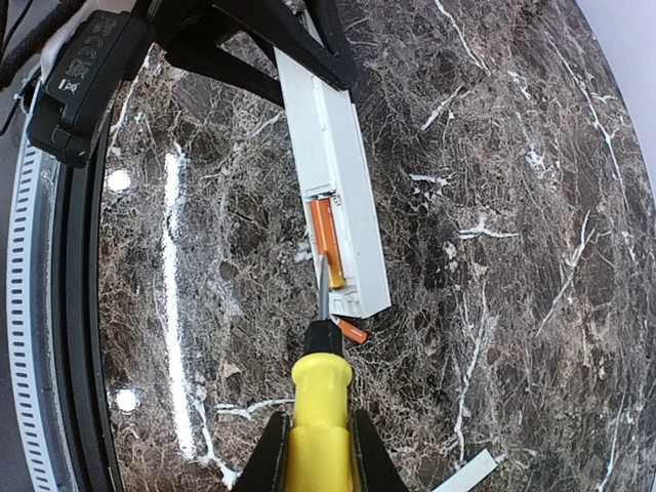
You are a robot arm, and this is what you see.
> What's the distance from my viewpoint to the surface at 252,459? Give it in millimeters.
Roughly 67 millimeters
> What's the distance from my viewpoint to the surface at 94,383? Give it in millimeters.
Roughly 268 millimeters
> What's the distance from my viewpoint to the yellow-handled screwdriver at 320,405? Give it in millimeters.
Roughly 87 millimeters
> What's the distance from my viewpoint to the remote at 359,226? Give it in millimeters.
Roughly 159 millimeters
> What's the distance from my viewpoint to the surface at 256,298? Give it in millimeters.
Roughly 292 millimeters
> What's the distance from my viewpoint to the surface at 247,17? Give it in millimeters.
Roughly 116 millimeters
